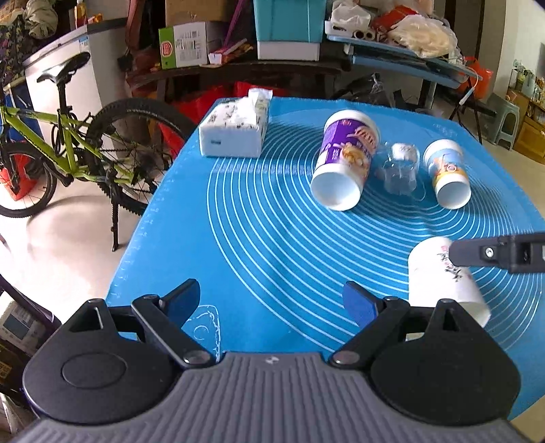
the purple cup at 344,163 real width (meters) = 0.058
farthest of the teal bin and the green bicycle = teal bin
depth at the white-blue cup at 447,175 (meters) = 0.260
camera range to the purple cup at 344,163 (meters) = 0.244
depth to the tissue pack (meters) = 0.320
